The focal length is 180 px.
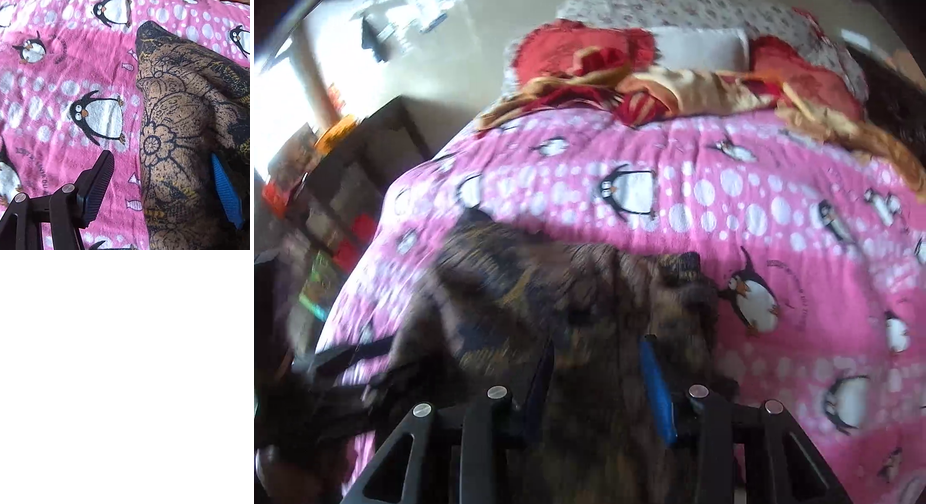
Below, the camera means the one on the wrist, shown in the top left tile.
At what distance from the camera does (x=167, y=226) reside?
0.084 m

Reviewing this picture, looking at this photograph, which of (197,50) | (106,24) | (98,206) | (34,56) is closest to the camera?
(98,206)

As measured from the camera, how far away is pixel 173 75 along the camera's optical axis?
0.375 feet

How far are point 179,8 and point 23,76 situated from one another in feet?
0.677

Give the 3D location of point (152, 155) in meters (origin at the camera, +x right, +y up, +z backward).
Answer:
(0.016, -0.018, -0.105)

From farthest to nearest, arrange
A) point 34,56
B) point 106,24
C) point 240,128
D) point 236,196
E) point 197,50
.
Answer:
point 106,24, point 34,56, point 197,50, point 240,128, point 236,196

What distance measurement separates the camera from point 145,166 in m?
0.109

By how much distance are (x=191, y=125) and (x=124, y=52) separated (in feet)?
0.429

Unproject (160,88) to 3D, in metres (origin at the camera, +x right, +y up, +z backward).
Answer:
(0.023, 0.024, -0.112)

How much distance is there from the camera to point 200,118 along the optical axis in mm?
102

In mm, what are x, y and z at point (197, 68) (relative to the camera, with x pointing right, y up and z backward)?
(54, 43, -122)

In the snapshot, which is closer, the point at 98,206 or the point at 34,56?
the point at 98,206

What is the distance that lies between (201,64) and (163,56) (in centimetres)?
3.1

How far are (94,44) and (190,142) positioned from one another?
0.158m

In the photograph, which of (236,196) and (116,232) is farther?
(116,232)

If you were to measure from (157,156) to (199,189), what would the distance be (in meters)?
0.031

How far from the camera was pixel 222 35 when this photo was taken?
0.189 meters

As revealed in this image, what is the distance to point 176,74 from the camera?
0.368 feet

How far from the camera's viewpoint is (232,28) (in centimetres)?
18.8

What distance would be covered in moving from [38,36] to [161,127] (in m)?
0.188

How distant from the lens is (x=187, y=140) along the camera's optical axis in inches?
3.74

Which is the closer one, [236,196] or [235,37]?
[236,196]

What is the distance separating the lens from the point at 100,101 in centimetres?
16.7
